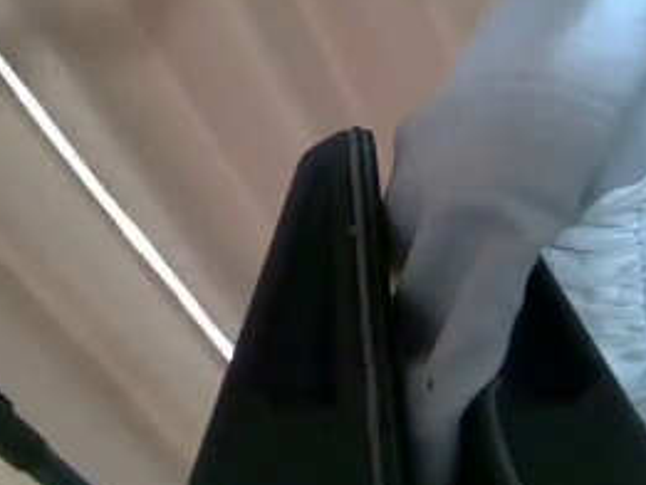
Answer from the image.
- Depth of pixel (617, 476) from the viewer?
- 7.8 cm.
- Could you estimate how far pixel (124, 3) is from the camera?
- 72.7 cm.
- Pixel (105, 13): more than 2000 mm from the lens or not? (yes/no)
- No.
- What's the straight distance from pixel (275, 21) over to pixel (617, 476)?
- 75.0 cm.
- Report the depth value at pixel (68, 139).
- 71.7 cm.
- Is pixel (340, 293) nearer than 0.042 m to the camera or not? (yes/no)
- No.
